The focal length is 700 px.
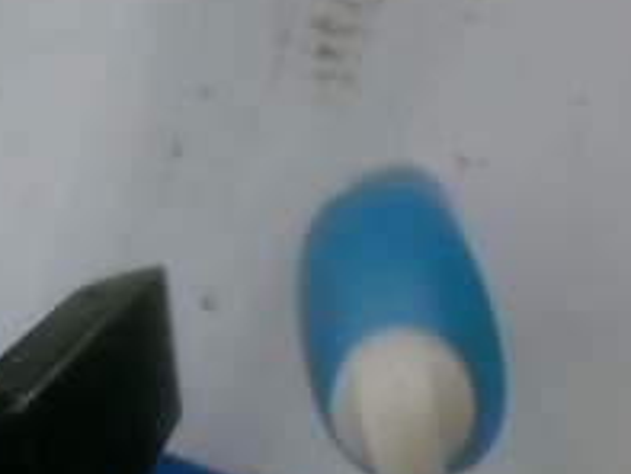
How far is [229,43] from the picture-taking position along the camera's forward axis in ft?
1.102

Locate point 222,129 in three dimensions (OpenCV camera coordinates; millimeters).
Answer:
(-43, -51, 341)

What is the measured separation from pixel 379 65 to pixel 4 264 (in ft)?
0.699

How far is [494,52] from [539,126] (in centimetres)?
4.0

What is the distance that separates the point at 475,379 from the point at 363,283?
1.46 inches

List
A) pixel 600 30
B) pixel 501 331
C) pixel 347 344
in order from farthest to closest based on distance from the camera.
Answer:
1. pixel 501 331
2. pixel 600 30
3. pixel 347 344

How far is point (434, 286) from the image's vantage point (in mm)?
174

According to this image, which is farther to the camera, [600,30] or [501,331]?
[501,331]

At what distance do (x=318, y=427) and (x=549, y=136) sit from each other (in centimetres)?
18.4

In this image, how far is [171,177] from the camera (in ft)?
1.142

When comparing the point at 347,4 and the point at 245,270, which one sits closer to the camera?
the point at 347,4

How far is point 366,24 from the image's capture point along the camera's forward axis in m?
0.325

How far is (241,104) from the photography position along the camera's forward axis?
0.339m

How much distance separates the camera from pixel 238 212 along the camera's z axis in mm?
346

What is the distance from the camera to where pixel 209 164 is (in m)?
0.345

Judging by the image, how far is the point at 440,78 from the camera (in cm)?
32.4

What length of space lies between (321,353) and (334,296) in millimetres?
15

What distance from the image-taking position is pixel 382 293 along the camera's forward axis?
17.4 centimetres

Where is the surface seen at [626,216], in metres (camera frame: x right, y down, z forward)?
(0.147, -0.010, 0.319)

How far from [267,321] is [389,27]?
153 mm

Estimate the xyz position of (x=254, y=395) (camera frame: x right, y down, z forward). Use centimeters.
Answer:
(-3.1, 8.2, 35.7)

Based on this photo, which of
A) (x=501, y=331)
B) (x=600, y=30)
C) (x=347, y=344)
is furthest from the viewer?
(x=501, y=331)
